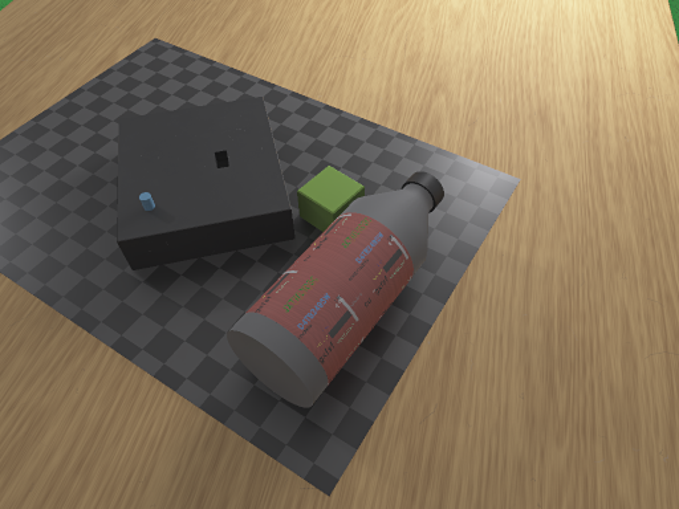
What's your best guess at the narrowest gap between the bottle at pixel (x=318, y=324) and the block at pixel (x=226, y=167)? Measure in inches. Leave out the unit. 1.4
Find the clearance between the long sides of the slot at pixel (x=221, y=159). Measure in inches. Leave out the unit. 0.4
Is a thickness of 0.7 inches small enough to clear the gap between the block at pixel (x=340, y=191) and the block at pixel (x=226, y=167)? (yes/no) no
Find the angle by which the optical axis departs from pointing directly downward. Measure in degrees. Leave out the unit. 38
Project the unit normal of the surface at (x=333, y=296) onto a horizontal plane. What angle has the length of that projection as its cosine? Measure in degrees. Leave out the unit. 67
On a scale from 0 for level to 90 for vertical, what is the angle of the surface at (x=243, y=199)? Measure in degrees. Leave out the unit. 0
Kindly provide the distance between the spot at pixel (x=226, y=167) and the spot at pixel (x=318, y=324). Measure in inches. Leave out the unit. 7.0
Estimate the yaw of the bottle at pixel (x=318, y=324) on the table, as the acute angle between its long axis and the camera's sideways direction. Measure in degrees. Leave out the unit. 54
